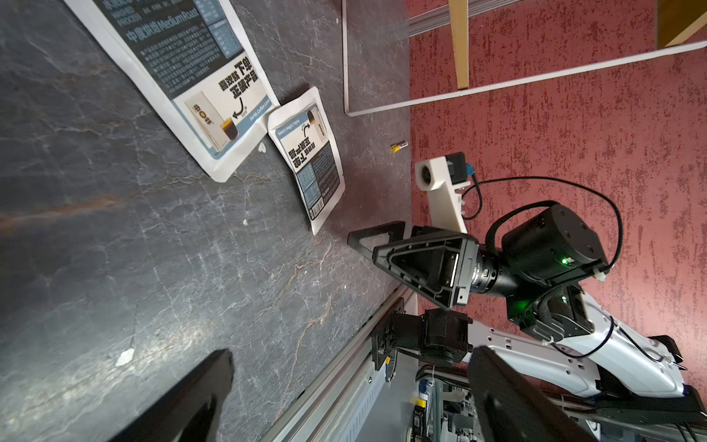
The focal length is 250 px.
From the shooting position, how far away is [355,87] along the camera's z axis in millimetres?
396

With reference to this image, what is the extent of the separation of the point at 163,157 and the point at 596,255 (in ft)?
1.152

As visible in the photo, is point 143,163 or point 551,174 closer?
point 143,163

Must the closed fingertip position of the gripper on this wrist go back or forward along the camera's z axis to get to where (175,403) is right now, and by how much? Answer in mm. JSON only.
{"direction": "back", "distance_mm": 28}

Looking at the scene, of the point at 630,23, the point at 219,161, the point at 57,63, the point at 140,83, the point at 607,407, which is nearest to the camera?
the point at 57,63

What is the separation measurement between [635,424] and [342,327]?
42.7 cm

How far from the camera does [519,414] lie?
0.068 meters

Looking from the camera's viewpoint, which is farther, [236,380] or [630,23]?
[630,23]

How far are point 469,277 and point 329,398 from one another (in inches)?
8.91

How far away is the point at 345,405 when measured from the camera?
345 millimetres

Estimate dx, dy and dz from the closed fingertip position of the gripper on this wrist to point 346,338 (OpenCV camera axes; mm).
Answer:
(-6, 112, 266)

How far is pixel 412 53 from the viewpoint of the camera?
797 millimetres

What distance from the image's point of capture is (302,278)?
0.882ft

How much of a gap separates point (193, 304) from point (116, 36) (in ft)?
0.470

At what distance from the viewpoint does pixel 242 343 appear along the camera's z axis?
0.645 ft

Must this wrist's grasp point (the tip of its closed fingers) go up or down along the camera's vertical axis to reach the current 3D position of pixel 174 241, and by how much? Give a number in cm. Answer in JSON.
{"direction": "up", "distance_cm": 3.8}

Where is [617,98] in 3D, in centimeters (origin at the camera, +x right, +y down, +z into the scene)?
(64.0, -27.0, 59.5)

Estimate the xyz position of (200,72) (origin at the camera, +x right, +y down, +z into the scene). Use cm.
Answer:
(-9.7, -8.8, 16.0)

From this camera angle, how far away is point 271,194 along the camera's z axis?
0.747 feet

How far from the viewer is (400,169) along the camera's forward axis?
0.639 metres

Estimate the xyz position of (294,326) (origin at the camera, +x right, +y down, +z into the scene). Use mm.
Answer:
(-58, 102, 254)

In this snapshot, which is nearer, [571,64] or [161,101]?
[161,101]

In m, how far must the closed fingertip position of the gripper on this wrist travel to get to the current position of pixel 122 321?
0.124

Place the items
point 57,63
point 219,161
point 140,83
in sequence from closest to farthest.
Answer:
point 57,63 < point 140,83 < point 219,161

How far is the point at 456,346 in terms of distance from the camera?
0.426 meters

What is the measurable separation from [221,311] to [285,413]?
13.5 centimetres

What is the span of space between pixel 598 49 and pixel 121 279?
0.963 m
